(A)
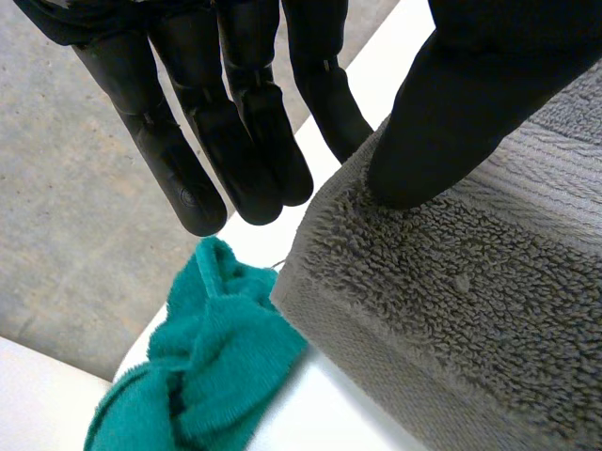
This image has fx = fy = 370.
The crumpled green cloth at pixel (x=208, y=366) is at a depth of 0.248m.
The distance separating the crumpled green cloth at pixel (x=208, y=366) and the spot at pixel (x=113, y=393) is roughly 0.071m.
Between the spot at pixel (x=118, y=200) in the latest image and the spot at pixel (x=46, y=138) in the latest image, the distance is 0.115m.
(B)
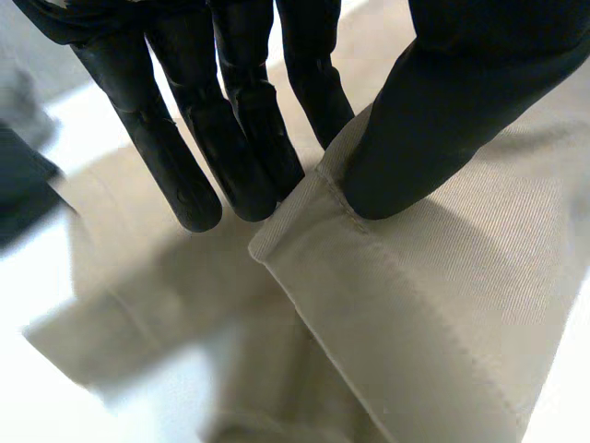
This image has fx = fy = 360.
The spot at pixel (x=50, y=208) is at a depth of 0.328m.
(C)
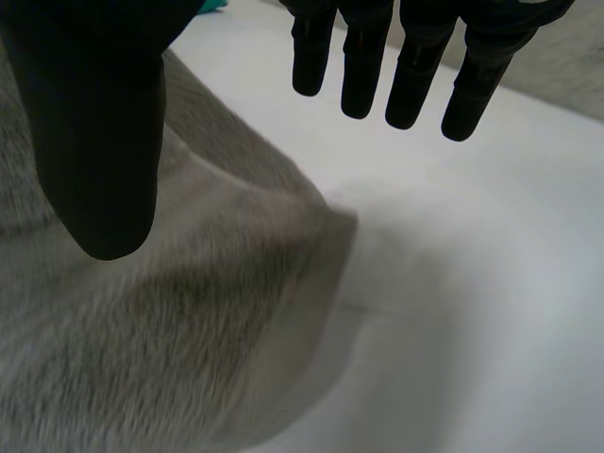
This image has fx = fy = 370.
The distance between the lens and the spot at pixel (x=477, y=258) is 0.219m.
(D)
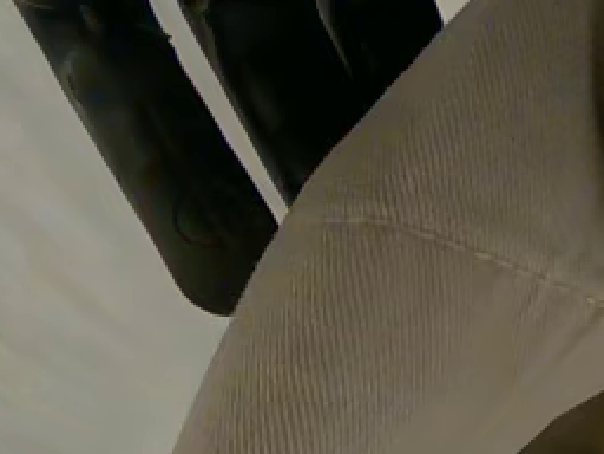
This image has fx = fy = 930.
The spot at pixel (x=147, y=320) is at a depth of 0.570m.
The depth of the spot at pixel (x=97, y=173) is 0.564m.
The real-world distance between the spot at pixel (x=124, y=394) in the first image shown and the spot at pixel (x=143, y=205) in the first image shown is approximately 0.340m.
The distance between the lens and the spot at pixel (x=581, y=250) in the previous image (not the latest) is 0.240m.
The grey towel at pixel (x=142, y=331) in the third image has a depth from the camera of 0.150m.
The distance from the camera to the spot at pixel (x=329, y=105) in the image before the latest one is 0.371m.
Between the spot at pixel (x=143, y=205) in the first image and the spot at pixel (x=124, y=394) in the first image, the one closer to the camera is the spot at pixel (x=124, y=394) in the first image.
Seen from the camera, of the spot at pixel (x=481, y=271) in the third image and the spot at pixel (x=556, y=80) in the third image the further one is the spot at pixel (x=556, y=80) in the third image.
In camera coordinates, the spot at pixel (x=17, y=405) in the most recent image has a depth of 0.542m.
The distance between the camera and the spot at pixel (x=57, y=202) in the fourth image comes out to 0.556m.
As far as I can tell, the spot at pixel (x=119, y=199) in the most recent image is 0.568m from the camera.
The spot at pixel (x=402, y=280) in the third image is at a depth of 0.196m.
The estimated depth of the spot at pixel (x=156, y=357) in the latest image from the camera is 0.570m.
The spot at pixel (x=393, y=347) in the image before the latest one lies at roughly 0.163m from the camera.
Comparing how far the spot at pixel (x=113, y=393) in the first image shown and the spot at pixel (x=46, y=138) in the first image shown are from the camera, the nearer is the spot at pixel (x=113, y=393) in the first image shown.
